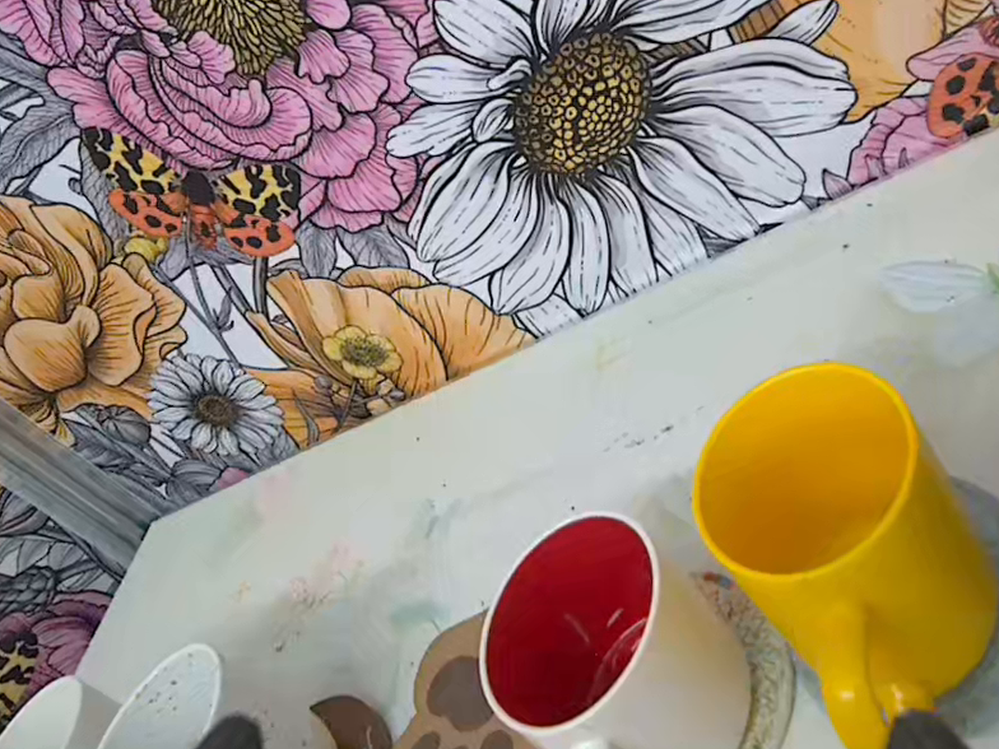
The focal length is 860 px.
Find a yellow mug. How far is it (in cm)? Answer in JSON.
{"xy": [822, 496], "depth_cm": 35.2}
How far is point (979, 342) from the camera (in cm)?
41.2
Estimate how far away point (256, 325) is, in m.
0.70
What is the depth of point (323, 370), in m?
0.73
